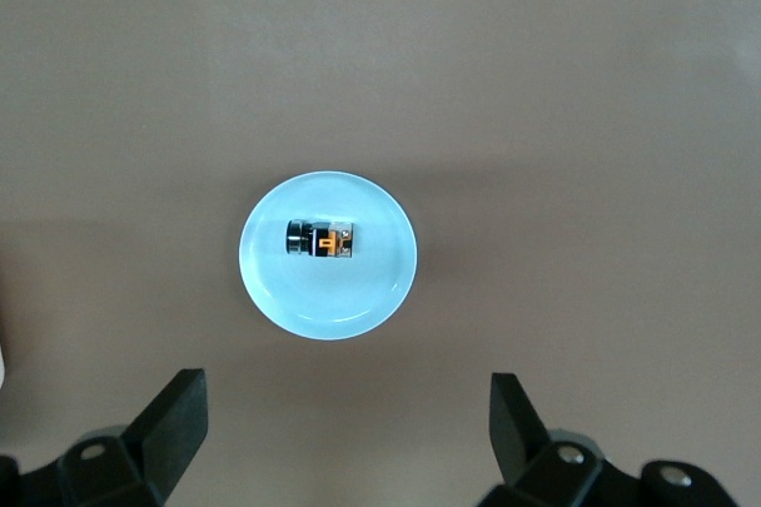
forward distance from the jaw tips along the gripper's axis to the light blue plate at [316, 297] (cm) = 36.1
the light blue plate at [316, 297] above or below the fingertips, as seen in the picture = above
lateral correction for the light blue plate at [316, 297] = left
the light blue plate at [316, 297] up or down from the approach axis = down
